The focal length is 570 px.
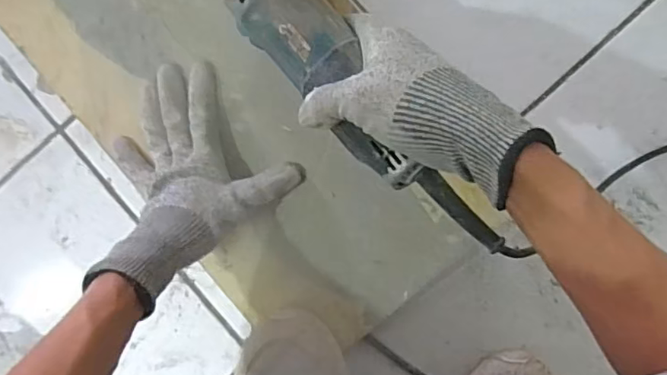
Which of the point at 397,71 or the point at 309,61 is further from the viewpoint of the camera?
the point at 309,61

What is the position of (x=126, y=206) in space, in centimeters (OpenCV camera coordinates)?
(-20.3, 1.7, 57.9)

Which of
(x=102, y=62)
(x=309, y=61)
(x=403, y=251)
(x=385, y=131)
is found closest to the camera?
(x=385, y=131)

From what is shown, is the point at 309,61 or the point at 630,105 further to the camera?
the point at 630,105

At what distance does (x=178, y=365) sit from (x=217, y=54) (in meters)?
0.31

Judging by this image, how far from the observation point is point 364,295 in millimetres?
520

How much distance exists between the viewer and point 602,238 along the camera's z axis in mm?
300

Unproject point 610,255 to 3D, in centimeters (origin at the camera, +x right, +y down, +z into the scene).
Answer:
(15.0, 3.6, 29.9)

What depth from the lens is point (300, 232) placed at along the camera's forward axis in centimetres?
52.6

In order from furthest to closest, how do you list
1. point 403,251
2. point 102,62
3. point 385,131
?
point 102,62 → point 403,251 → point 385,131

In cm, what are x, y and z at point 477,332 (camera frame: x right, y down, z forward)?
(14.0, 13.8, 54.8)

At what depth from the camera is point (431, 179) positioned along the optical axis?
387mm

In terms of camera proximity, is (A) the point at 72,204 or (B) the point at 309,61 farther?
(A) the point at 72,204

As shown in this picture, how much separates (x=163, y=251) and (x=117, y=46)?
21.9 centimetres

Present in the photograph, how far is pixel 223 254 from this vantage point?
1.804ft

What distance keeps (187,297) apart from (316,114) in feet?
0.94

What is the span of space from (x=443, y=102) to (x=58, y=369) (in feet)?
0.95

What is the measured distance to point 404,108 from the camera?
13.30 inches

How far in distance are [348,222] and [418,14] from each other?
21.4 cm

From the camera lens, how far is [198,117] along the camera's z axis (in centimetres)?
51.6

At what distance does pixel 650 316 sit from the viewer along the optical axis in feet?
0.97

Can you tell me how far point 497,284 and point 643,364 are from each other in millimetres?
230

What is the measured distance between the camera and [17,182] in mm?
600
